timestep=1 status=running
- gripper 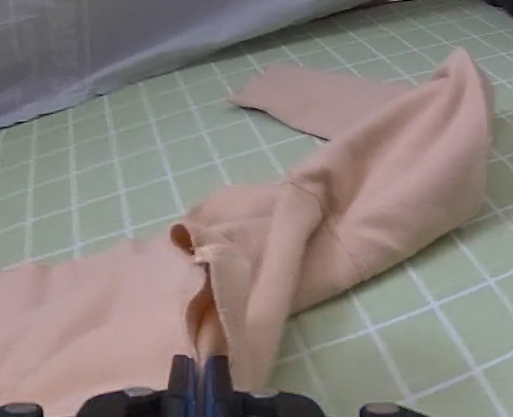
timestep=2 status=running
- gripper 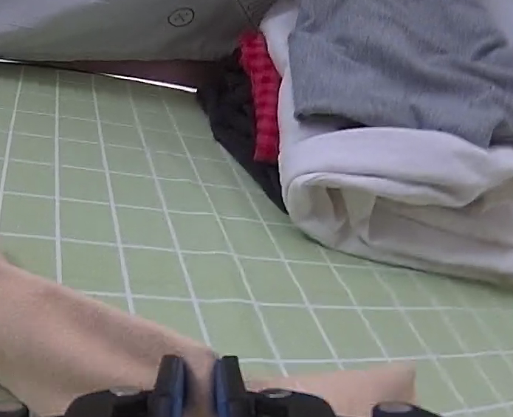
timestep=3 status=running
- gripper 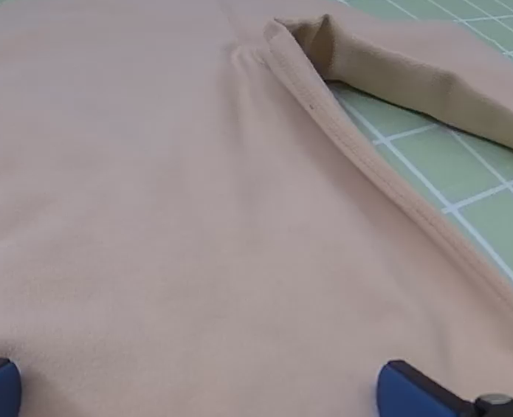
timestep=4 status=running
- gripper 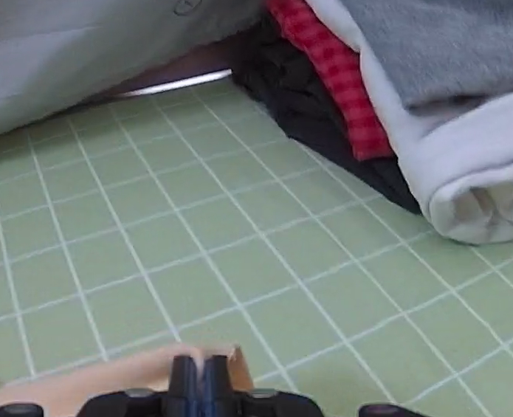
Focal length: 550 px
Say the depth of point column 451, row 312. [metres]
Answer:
0.290
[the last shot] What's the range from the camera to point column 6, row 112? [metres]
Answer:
0.390
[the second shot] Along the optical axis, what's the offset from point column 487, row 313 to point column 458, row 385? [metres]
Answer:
-0.091
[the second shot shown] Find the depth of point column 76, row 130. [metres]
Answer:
0.443
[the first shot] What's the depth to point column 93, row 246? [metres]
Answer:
0.365
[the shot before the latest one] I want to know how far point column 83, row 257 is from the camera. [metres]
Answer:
0.177
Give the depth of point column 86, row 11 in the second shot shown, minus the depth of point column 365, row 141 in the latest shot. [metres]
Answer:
0.117
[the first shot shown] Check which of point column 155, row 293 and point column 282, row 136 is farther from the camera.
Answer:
point column 282, row 136
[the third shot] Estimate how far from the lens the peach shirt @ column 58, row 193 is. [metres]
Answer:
0.197
